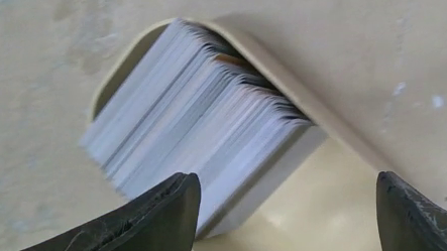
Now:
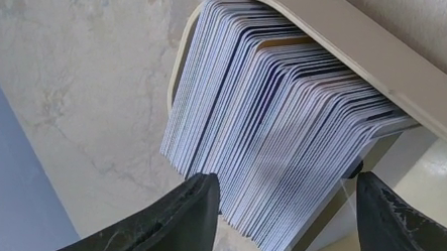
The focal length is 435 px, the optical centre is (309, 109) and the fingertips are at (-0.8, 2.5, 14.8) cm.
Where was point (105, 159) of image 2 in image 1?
out of view
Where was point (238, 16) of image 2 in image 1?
[200, 34]
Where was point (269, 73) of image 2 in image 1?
[218, 78]
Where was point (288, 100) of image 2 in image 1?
[227, 101]
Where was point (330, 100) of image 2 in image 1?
[262, 101]
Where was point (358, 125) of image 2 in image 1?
[278, 121]
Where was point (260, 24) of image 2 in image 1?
[215, 43]
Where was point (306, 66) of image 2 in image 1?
[245, 76]
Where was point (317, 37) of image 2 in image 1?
[252, 59]
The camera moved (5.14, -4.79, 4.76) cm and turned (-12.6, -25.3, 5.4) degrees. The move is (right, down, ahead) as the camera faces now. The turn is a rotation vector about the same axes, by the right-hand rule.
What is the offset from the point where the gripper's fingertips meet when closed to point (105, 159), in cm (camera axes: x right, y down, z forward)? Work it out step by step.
Match in image 1: out of view, so can't triangulate
Depth ≈ 34.3 cm
Right of the camera = (x − centre x) × depth / focal length = (105 − 309) × 34.3 / 435 = -16.1 cm
Down from the camera = (y − centre y) × depth / focal length = (159 − 109) × 34.3 / 435 = 3.9 cm
From the fingertips = (right, down, depth) − fingertips = (-16.1, 3.9, 34.3) − (-0.8, 2.5, 14.8) = (-15.3, 1.4, 19.5) cm
Between the fingers? no
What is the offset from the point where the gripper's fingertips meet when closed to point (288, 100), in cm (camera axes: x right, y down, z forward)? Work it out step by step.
Match in image 1: (227, 101)
Lens distortion: small
Without the rotation = (227, 101) rotated by (12.6, 25.3, -5.4) degrees = (418, 0)
Shift in x = 418 − 288 = 130 px
Pixels from centre = 418 − 309 = 109 px
Depth = (focal length × move right − pixels from centre × move ahead) / shift = (435 × 5.14 − 109 × 4.76) / 130 = (2235.9 − 518.84) / 130 = 1717.06 / 130 = 13.2 cm
Right of the camera = (x − centre x) × depth / focal length = (288 − 309) × 13.2 / 435 = -0.6 cm
Down from the camera = (y − centre y) × depth / focal length = (100 − 109) × 13.2 / 435 = -0.3 cm
From the fingertips = (right, down, depth) − fingertips = (-0.6, -0.3, 13.2) − (-0.8, 2.5, 14.8) = (0.2, -2.8, -1.6) cm
Between the fingers? no
